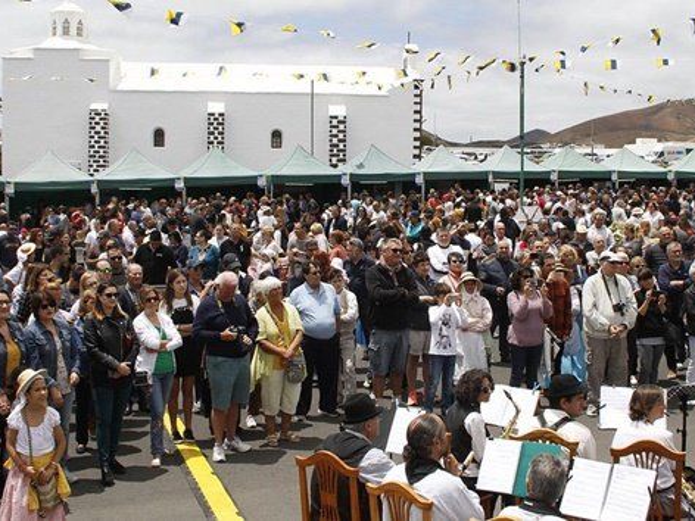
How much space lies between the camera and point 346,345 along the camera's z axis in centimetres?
1093

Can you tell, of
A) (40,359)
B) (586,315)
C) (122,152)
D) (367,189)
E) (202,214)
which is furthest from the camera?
(122,152)

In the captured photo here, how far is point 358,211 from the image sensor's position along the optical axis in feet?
82.8

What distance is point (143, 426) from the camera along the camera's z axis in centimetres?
1041

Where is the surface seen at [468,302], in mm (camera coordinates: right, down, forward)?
(1169, 404, 10261)

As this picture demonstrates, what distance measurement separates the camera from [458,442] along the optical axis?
6.70 m

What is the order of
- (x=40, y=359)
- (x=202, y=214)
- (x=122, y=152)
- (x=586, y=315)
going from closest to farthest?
(x=40, y=359), (x=586, y=315), (x=202, y=214), (x=122, y=152)

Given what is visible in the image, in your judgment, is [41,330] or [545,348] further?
[545,348]

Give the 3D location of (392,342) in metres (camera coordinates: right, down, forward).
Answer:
(0.44, 0.80, 10.51)

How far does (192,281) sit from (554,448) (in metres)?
6.00

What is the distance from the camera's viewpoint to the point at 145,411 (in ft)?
36.0

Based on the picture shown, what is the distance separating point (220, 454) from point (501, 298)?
15.3 feet

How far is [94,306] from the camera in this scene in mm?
8763

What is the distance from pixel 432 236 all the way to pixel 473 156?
173 feet

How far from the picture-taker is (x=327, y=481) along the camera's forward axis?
588 cm

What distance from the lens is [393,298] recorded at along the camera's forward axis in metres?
10.3

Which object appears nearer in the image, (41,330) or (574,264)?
(41,330)

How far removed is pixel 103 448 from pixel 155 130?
48.9 metres

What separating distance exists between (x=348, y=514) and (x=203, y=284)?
247 inches

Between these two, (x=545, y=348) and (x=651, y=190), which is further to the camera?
(x=651, y=190)

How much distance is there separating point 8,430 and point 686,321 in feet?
23.5

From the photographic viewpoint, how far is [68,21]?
58314mm

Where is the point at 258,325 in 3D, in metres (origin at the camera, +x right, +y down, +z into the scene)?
(-0.78, 0.58, 9.45)
